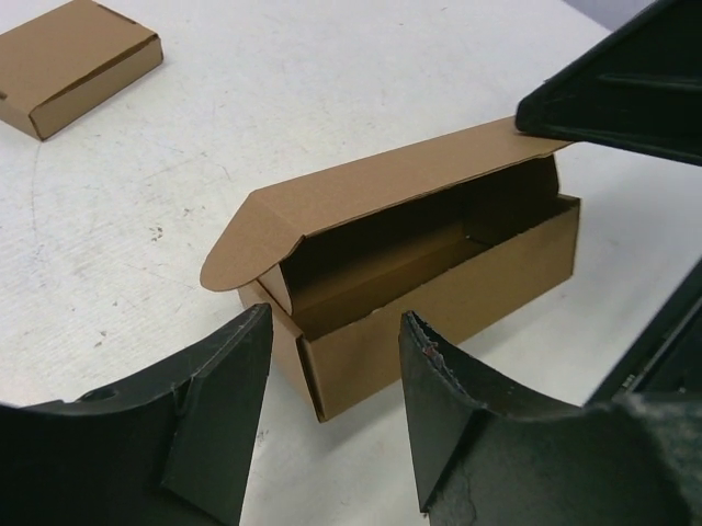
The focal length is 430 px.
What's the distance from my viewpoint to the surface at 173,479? The depth is 7.1 centimeters.
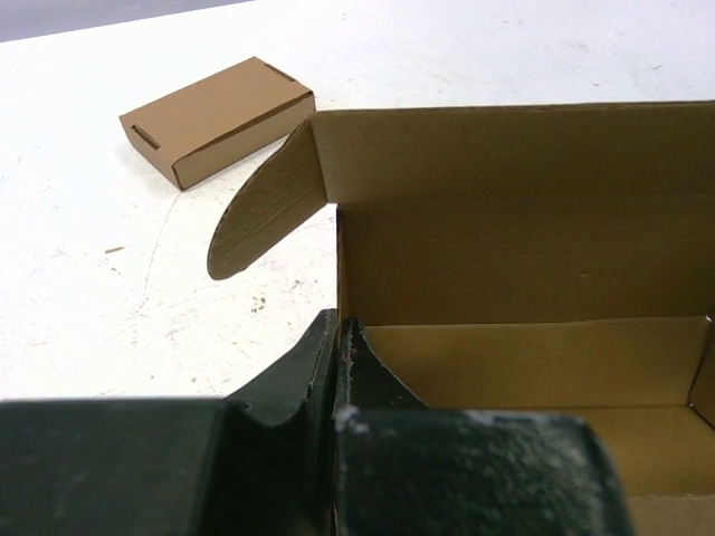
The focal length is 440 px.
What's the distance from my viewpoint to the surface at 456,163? The depth is 13.3 centimeters.
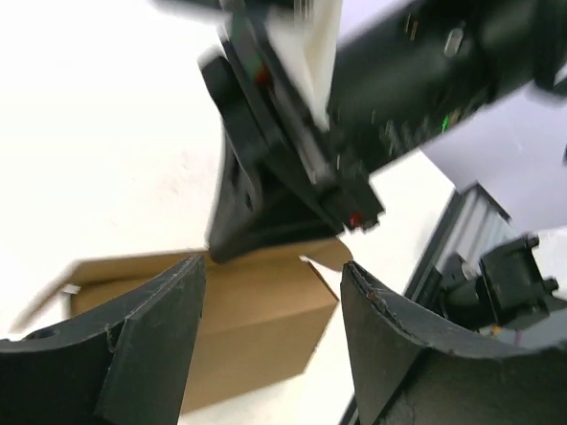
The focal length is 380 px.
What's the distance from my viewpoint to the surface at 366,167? The depth is 15.5 centimeters.
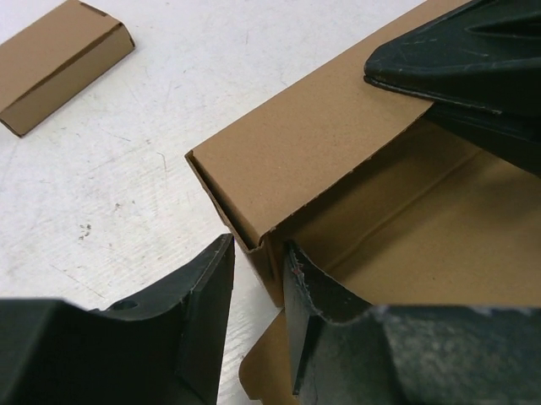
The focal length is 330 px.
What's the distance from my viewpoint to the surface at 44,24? The depth is 30.4 centimeters.
